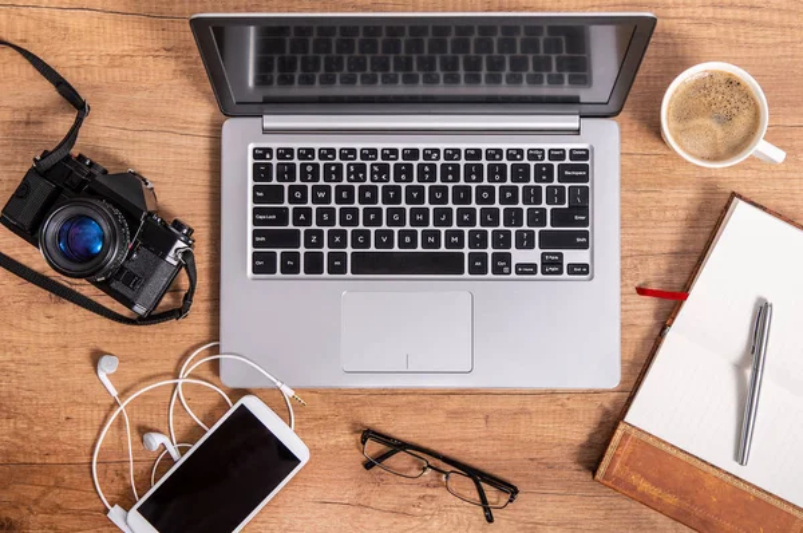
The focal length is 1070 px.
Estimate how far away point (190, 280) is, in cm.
85.9
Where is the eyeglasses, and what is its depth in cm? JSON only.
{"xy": [451, 474], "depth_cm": 88.8}
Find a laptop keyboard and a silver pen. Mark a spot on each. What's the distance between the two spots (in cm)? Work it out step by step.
Laptop keyboard: pixel (420, 210), depth ≈ 86.6 cm
Silver pen: pixel (755, 379), depth ≈ 86.3 cm
Difference in the image plane ≈ 30.3 cm
Depth difference = 86.6 − 86.3 = 0.3 cm
Straight-line distance = √(difference in the image plane² + depth difference²) = √(30.3² + 0.3²) = 30.3 cm
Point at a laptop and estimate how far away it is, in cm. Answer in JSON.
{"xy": [423, 194], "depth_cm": 86.6}
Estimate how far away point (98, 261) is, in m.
0.811
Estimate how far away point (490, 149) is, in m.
0.867
